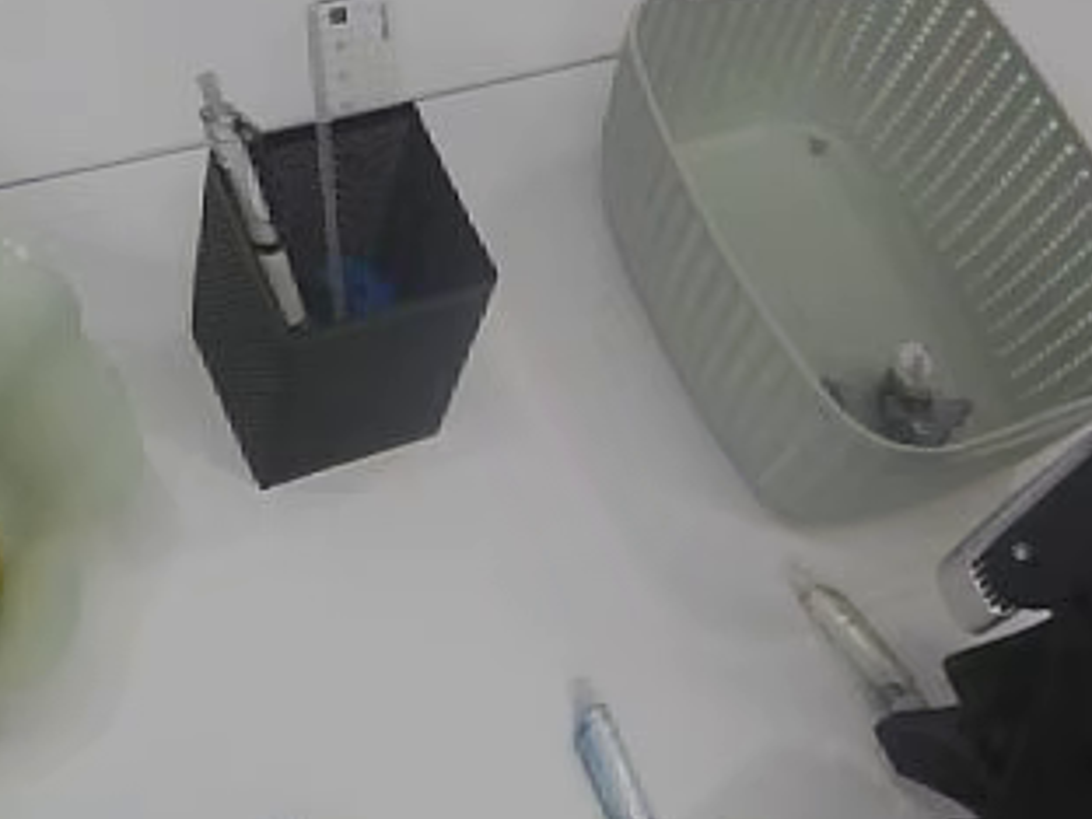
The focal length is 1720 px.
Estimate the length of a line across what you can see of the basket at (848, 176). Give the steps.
Actual size ≈ 17.7 cm
Edge pixels: (657, 329), (1055, 102)
Size in pixels = √((1055 − 657)² + (329 − 102)²) = 458 px
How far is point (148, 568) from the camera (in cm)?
60.1
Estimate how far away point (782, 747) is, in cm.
62.0
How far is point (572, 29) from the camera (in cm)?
75.2
